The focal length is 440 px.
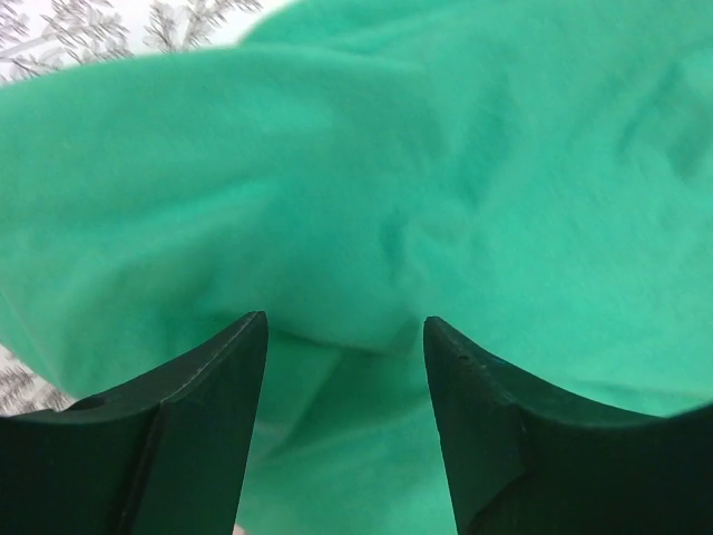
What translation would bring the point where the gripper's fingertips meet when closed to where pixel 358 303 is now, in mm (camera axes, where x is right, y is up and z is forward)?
(5, 6, 11)

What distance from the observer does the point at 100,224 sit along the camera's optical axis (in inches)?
5.96

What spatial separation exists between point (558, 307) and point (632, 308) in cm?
2.9

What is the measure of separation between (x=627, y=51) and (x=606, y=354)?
0.362 feet

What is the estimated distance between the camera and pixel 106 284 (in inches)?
5.87

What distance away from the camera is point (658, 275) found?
0.164 meters

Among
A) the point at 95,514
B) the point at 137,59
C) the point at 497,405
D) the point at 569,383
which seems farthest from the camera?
the point at 569,383

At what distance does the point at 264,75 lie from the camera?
14.6cm

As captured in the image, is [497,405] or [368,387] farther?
[368,387]

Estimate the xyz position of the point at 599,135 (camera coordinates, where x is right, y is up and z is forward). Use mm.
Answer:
(92, 50, 158)

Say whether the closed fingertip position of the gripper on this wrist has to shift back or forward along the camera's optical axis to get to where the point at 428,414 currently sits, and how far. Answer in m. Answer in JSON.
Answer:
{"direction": "forward", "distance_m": 0.025}

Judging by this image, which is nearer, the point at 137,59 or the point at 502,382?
the point at 502,382

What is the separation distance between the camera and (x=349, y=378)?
0.556 ft

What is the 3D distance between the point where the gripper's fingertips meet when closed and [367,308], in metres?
0.015

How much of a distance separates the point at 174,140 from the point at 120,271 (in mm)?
48

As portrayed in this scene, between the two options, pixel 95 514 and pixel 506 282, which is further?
pixel 506 282

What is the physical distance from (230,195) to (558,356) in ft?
0.448

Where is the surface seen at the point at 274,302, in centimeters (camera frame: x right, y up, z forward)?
(-2.7, -1.1, 16.0)

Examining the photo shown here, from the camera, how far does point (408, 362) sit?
17.0 centimetres

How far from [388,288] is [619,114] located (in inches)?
4.12

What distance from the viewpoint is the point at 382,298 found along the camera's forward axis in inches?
6.35

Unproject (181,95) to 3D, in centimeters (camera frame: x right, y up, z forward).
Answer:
(-5.6, 5.9, 14.6)

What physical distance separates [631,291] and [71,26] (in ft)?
0.763

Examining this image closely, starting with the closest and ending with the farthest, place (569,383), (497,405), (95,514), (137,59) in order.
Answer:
1. (95,514)
2. (497,405)
3. (137,59)
4. (569,383)

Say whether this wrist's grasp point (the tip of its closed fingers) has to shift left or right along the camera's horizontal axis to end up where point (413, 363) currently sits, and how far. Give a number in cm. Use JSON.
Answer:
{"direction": "right", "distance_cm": 2.7}

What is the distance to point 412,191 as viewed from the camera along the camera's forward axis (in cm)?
15.9

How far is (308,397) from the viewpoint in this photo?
0.166m
